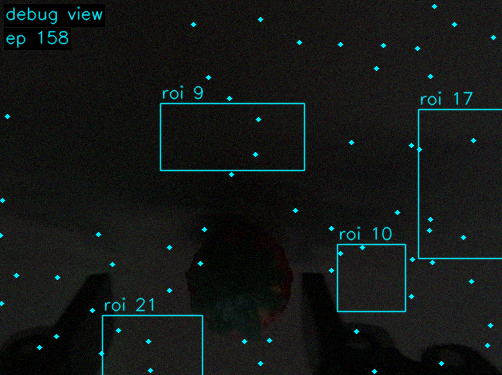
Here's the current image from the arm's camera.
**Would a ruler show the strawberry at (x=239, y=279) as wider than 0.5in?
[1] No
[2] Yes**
[2] Yes

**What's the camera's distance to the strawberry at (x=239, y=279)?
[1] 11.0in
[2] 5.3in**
[2] 5.3in

